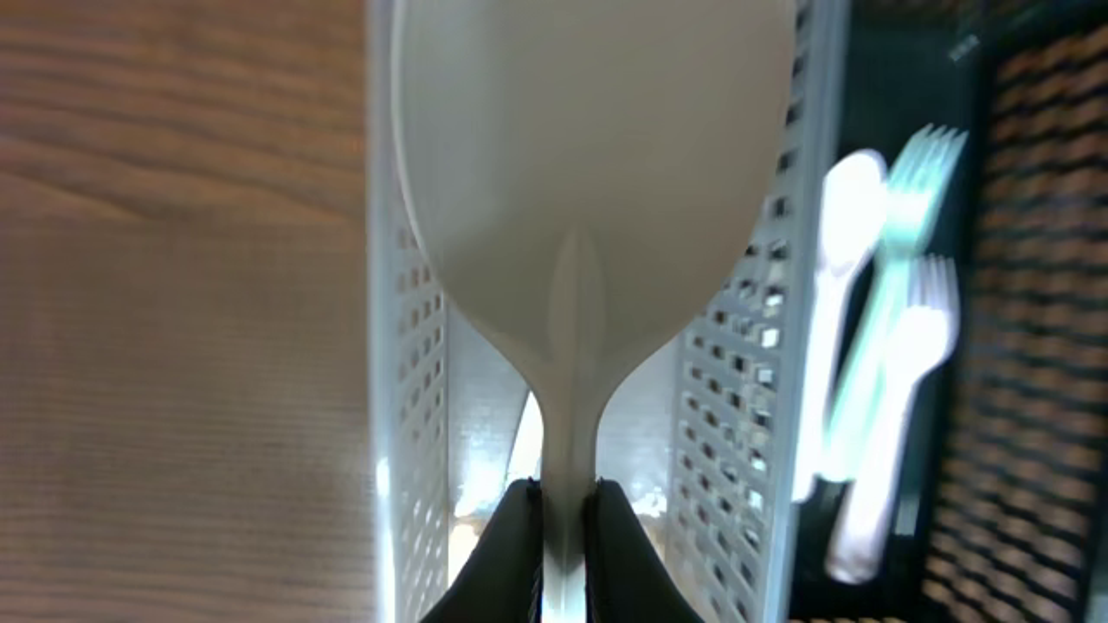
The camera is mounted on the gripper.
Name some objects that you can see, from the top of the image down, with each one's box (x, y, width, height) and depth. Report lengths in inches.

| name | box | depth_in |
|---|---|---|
| white plastic basket | [367, 0, 483, 623] | 9.1 |
| light green plastic fork | [821, 125, 145, 358] | 9.5 |
| white plastic spoon | [793, 151, 93, 351] | 9.4 |
| white plastic fork | [826, 258, 133, 325] | 9.9 |

